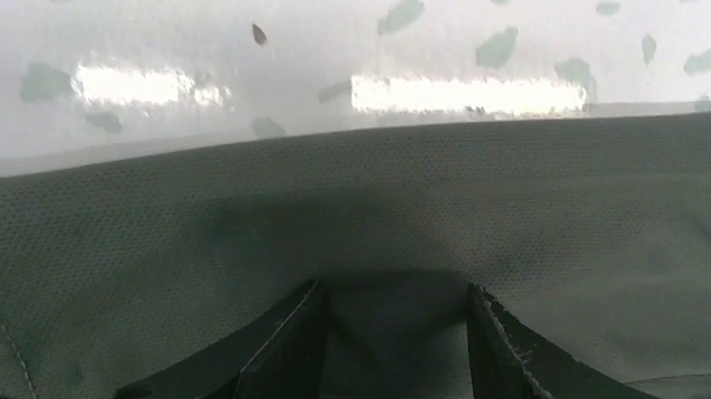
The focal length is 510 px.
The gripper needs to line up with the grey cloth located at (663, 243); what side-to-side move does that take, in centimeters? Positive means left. -9
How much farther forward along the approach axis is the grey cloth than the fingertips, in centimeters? 2
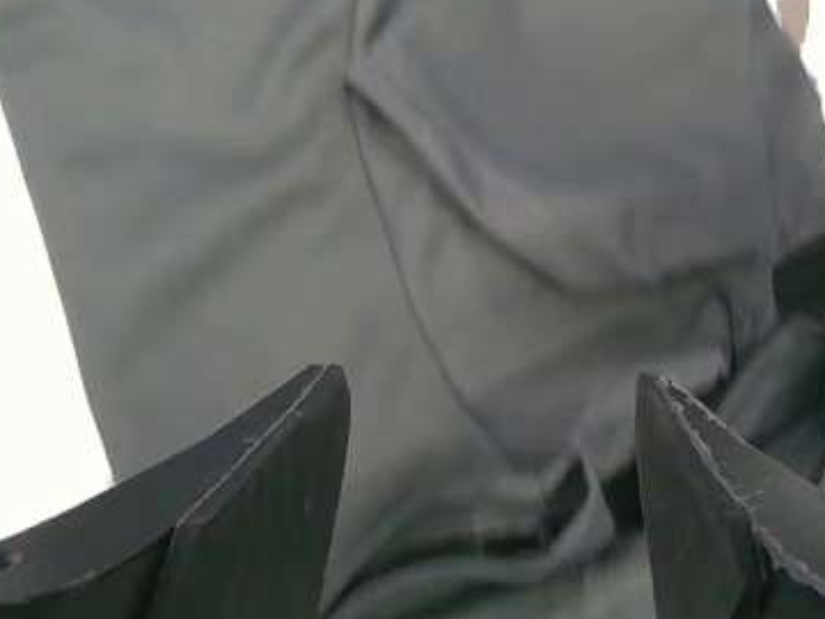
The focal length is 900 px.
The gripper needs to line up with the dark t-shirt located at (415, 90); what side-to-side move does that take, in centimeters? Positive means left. 3
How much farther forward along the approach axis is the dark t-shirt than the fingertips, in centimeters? 13
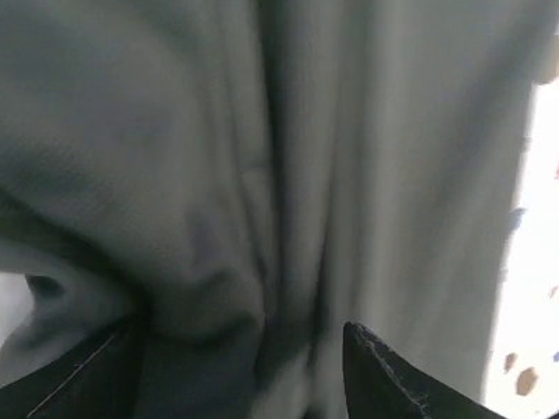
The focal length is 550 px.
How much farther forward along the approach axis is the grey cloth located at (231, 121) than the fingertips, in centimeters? 4
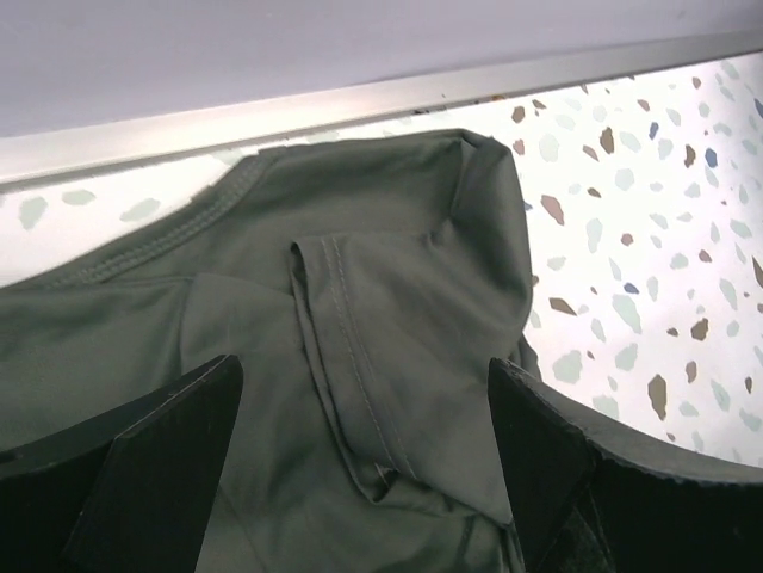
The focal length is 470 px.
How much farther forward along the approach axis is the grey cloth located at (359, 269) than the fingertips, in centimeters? 7
